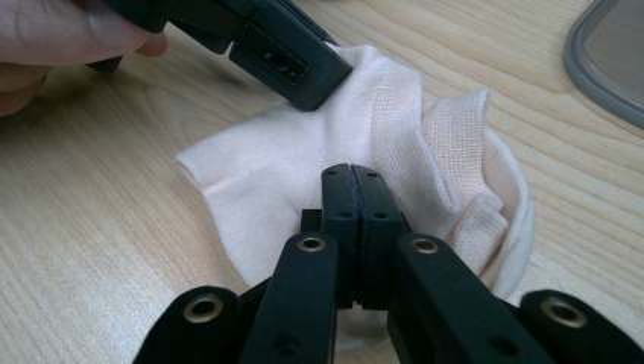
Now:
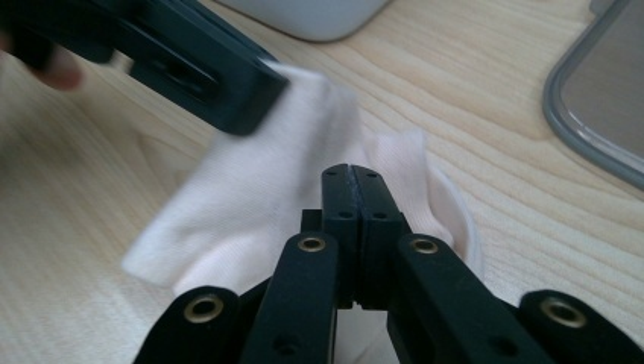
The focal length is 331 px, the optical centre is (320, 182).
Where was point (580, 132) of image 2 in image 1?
[607, 86]
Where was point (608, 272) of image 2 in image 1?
[634, 220]
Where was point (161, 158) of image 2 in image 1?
[167, 105]
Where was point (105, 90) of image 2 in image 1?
hidden
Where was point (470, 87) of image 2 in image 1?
[487, 41]
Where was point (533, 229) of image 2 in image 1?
[555, 178]
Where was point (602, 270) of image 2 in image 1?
[627, 219]
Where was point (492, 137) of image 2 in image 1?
[511, 89]
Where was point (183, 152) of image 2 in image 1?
[189, 100]
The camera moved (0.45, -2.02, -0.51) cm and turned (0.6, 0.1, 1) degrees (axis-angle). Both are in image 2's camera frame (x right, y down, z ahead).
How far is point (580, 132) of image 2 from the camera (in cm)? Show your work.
Same point in image 1: (607, 86)
Lens distortion: small
Corrected for the turn = (607, 86) rotated by (-0.6, -0.1, -1) degrees = (603, 85)
Disparity in y = 85 - 132 = -47 px
Pixels from centre = 85 - 182 = -97 px
Depth = (focal length * move down - pixels from centre * move ahead) / disparity = (331 * (-2.02) - (-97) * (-0.51)) / (-47) = (-668.62 - 49.47) / (-47) = -718.09 / (-47) = 15.3 cm
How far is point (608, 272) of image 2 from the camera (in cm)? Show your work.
Same point in image 1: (634, 220)
Lens distortion: small
Corrected for the turn = (634, 220) rotated by (-0.6, -0.1, -1) degrees = (634, 218)
Disparity in y = 218 - 272 = -54 px
Pixels from centre = 218 - 182 = 36 px
Depth = (focal length * move down - pixels from centre * move ahead) / disparity = (331 * (-2.02) - 36 * (-0.51)) / (-54) = (-668.62 - (-18.36)) / (-54) = -650.26 / (-54) = 12.0 cm
